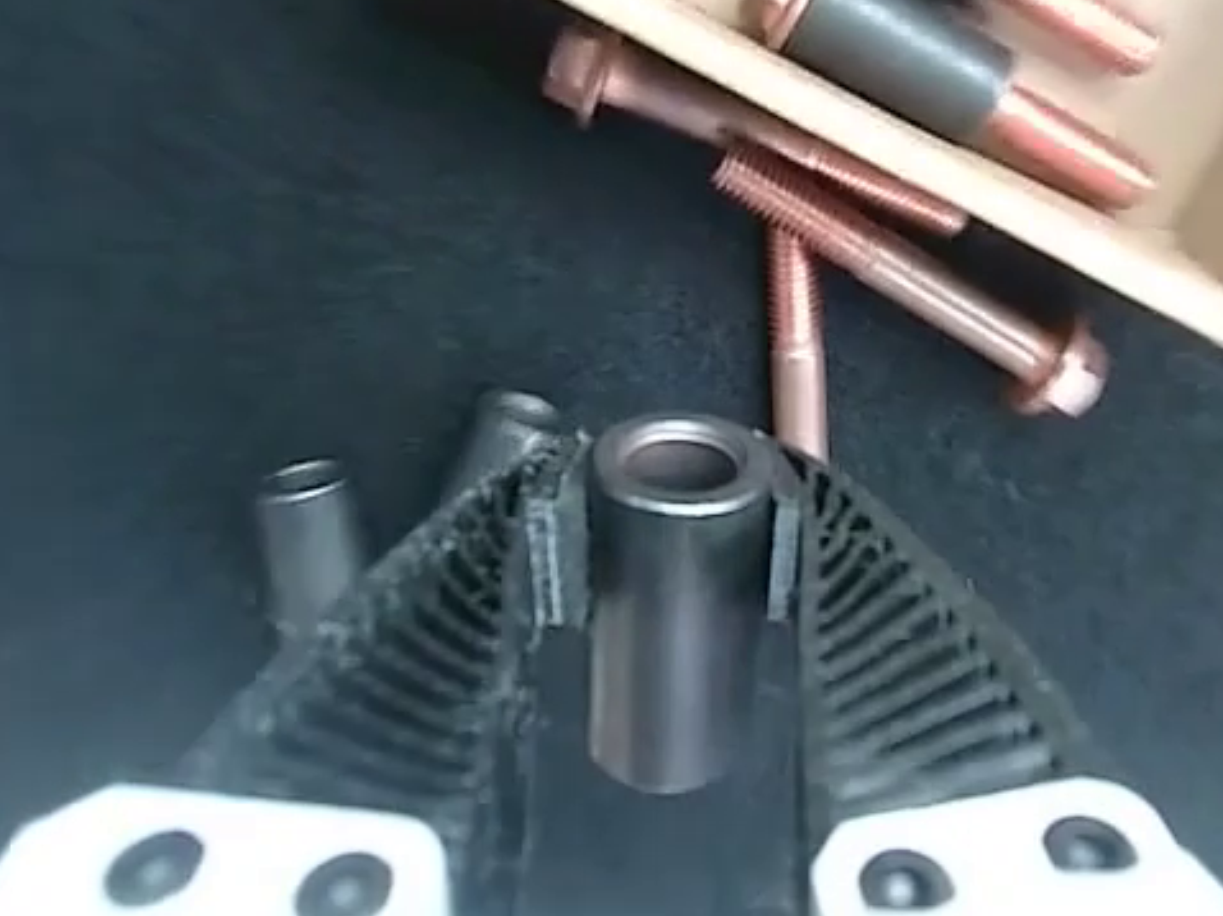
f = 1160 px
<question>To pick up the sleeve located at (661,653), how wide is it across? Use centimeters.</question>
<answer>1.9 cm</answer>
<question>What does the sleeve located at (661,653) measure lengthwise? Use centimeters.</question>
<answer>4.2 cm</answer>
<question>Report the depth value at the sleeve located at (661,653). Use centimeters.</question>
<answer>12.3 cm</answer>
